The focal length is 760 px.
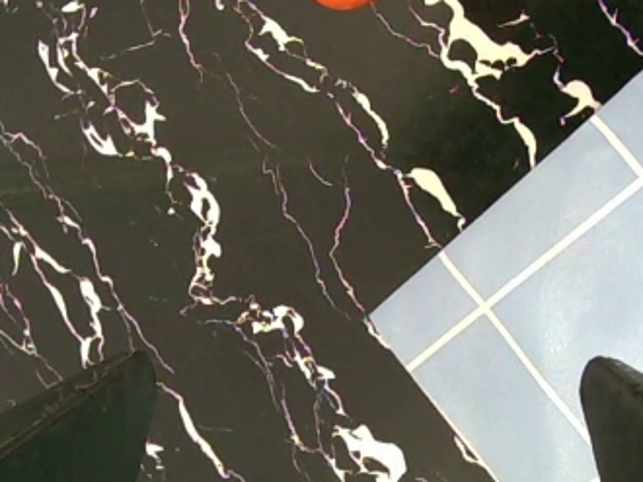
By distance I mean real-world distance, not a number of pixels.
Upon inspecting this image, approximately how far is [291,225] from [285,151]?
0.034 meters

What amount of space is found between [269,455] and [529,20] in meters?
0.243

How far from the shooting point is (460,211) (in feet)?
1.010

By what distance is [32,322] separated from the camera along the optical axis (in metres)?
0.476

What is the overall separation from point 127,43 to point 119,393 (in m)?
0.294

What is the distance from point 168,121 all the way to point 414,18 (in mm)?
142

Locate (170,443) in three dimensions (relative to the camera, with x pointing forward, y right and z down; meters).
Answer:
(0.428, -0.084, 0.114)

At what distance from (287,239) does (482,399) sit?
0.116 metres

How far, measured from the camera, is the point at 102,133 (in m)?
0.413

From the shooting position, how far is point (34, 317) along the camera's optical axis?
0.474 metres

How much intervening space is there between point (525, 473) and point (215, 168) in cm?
20.1

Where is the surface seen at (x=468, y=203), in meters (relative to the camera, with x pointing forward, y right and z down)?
(0.306, 0.060, -0.015)

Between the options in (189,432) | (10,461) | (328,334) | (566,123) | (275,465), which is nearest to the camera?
(10,461)

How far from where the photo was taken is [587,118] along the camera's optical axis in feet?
0.899

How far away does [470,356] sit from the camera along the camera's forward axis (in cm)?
31.5

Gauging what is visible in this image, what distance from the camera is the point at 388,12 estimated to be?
311 mm

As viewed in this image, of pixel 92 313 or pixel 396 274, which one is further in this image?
pixel 92 313

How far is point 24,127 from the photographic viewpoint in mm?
447

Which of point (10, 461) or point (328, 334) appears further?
point (328, 334)

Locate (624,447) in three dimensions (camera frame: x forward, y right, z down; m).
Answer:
(0.125, 0.052, 0.035)

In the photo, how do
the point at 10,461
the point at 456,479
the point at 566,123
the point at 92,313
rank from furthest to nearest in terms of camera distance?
the point at 92,313, the point at 456,479, the point at 566,123, the point at 10,461

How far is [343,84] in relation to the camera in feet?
1.077

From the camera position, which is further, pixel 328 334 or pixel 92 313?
pixel 92 313
